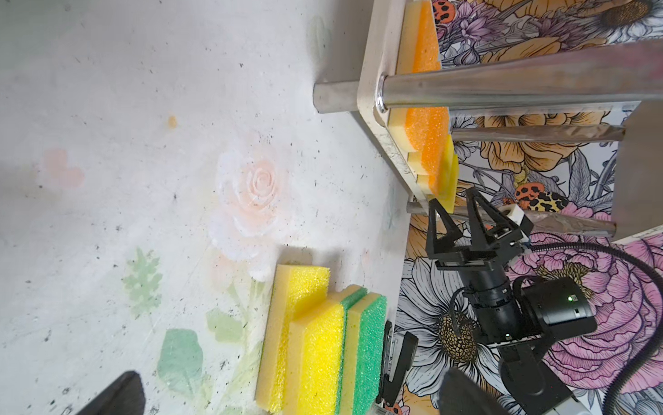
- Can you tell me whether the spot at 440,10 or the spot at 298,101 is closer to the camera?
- The spot at 298,101
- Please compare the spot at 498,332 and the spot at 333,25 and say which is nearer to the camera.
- The spot at 333,25
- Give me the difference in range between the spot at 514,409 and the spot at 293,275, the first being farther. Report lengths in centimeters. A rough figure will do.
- 42 centimetres
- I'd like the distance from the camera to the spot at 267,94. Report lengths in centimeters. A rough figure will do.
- 23 centimetres
